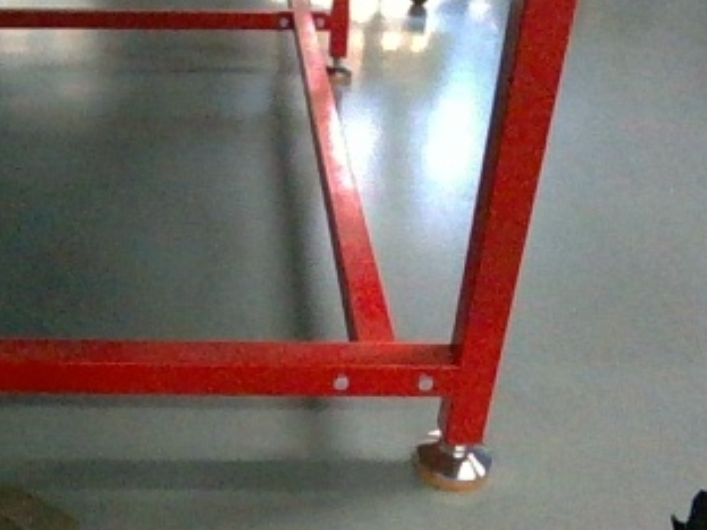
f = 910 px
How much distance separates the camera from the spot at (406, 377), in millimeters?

873 mm

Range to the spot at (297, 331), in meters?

1.158 m

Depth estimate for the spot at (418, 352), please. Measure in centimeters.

88.6 cm

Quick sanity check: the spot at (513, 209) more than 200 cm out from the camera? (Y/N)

N

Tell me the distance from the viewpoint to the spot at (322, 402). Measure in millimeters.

1034 mm

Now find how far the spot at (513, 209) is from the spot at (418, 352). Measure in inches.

6.9 in

